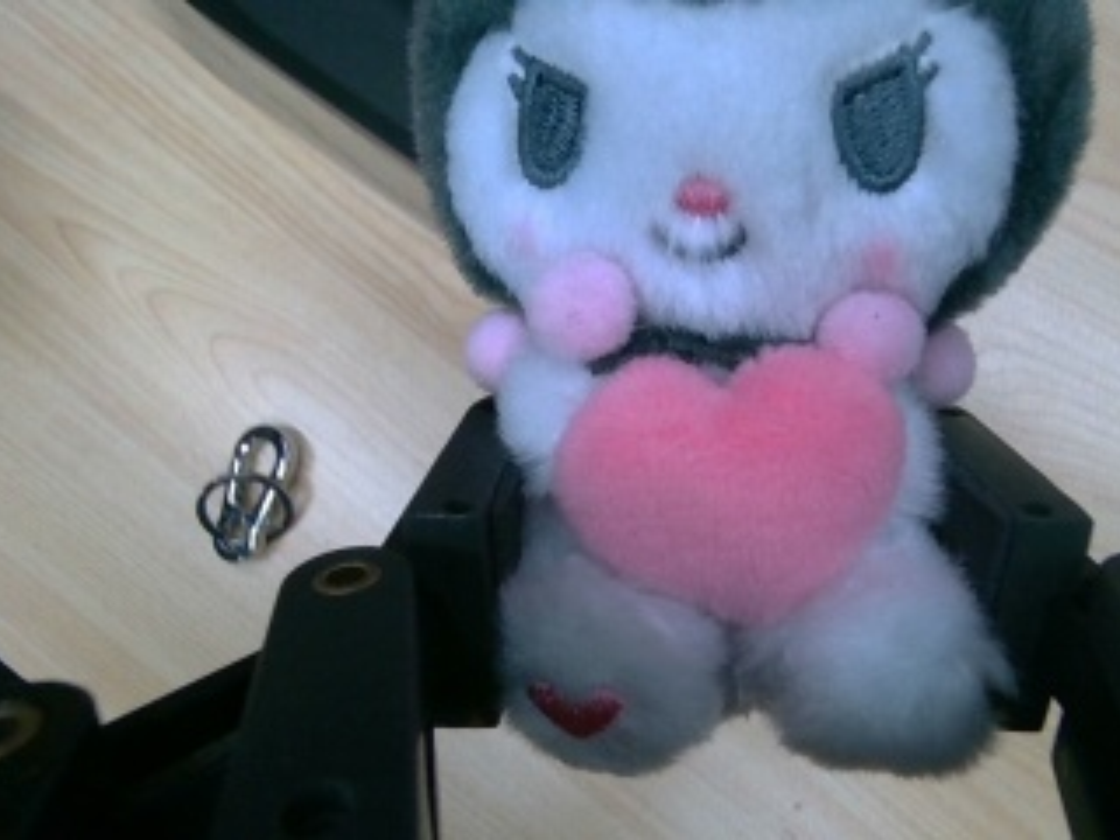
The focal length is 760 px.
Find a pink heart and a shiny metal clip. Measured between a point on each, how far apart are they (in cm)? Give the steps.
Pink heart: pixel (726, 484), depth ~ 5.8 cm
Shiny metal clip: pixel (257, 512), depth ~ 25.7 cm
Difference across the image ~ 14.1 cm
Depth difference = 25.7 - 5.8 = 19.9 cm
Total distance = sqrt(difference across the image**2 + depth difference**2) = sqrt(14.1**2 + 19.9**2) = 24.4 cm
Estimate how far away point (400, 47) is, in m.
0.268
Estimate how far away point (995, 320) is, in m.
0.251
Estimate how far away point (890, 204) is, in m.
0.060
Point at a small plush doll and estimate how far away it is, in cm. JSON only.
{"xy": [747, 180], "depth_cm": 6.0}
